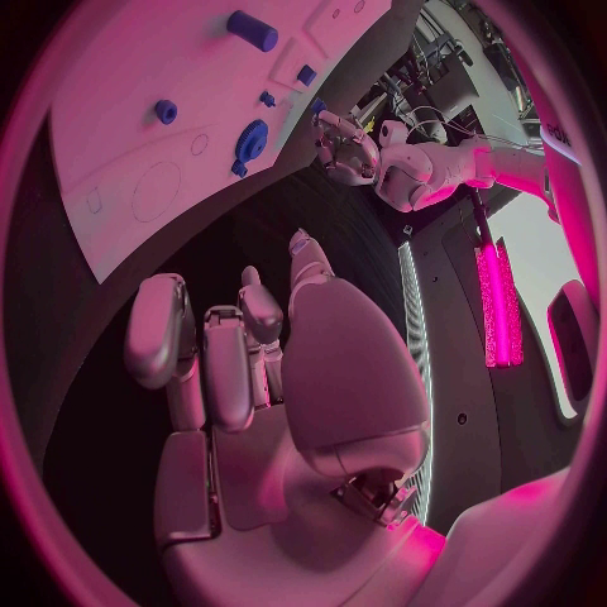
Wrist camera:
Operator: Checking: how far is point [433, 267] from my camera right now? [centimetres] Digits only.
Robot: 163.5
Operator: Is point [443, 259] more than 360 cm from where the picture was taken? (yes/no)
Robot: No.
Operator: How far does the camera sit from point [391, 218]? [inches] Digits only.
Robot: 89.9
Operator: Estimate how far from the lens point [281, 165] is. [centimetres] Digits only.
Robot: 43.4
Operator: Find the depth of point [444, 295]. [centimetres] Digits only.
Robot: 133.4
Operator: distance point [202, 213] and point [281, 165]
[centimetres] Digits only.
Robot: 28.1
